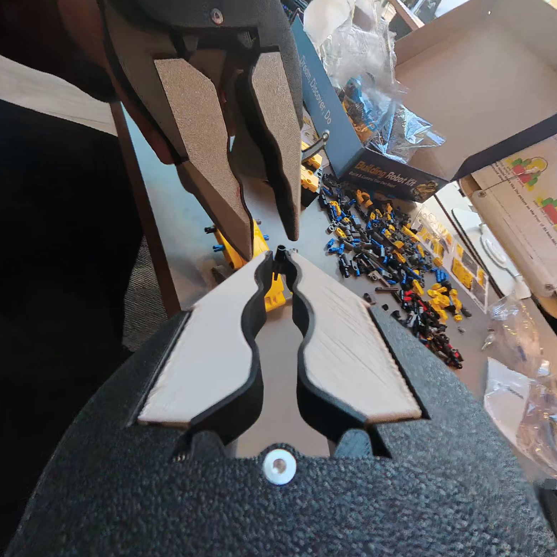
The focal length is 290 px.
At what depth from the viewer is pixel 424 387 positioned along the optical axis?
0.070 m

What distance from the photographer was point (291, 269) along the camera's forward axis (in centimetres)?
12.5

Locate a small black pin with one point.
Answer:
[280, 252]

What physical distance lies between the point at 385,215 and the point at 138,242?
1.326ft

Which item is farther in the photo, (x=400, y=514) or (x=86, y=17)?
(x=86, y=17)

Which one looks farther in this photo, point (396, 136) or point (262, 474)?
point (396, 136)

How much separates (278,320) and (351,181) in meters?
0.271

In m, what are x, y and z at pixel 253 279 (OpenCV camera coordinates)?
(-0.010, 0.000, 0.112)

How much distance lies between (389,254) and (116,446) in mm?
377

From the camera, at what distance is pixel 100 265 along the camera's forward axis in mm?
411

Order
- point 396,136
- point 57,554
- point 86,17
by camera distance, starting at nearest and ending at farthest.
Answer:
point 57,554, point 86,17, point 396,136

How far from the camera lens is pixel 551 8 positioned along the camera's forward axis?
0.466 m

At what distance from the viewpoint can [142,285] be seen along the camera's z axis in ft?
2.933

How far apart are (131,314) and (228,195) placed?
809mm

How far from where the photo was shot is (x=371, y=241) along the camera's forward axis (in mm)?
379

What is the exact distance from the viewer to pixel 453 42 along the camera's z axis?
0.580 meters

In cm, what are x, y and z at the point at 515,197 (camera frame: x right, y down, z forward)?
(41.9, -14.3, 50.3)

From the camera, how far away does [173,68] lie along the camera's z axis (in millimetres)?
128
